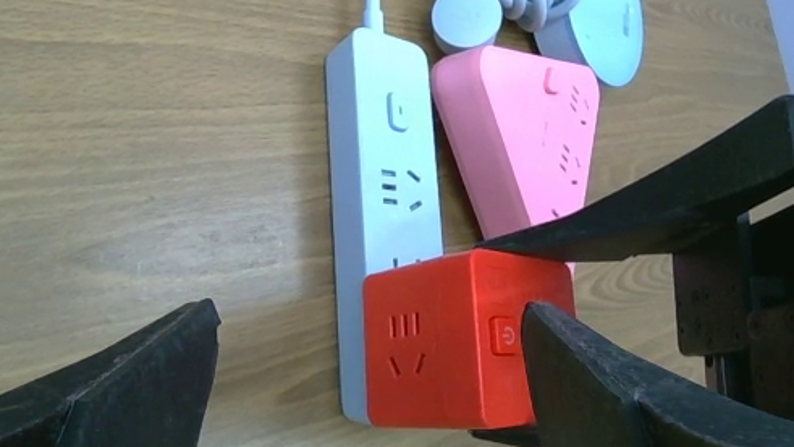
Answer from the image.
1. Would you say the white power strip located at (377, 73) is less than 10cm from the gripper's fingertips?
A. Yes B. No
B.
